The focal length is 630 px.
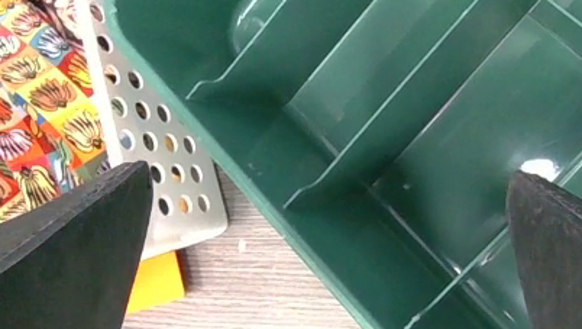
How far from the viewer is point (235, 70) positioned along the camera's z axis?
0.833ft

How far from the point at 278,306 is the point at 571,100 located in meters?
0.168

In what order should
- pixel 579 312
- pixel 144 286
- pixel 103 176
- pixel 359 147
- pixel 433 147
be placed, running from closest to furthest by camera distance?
pixel 579 312, pixel 103 176, pixel 359 147, pixel 433 147, pixel 144 286

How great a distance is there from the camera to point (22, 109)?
0.283 m

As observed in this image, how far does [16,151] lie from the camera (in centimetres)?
28.4

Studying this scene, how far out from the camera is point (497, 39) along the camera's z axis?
261 mm

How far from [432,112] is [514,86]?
3.7cm

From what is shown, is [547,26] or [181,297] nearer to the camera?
[547,26]

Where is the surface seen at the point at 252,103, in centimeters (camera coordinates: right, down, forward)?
(-1.7, -2.8, 28.5)

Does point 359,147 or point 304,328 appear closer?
point 359,147

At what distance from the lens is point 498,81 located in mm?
268

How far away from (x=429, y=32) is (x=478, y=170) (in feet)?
0.219

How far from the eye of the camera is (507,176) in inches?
10.49

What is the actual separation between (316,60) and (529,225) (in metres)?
0.181

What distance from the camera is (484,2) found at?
0.696ft

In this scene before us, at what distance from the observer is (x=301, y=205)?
234mm

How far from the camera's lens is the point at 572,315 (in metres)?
0.109

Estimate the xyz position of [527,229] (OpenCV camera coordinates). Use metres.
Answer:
(0.051, 0.014, 0.133)

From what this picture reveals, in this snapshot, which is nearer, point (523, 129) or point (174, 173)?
point (523, 129)

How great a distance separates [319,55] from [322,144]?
43 millimetres

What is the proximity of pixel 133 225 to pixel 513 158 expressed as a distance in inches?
7.03

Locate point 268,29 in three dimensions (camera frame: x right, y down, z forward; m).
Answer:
(-0.009, -0.054, 0.249)

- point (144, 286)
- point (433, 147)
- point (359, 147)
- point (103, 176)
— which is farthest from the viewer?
point (144, 286)
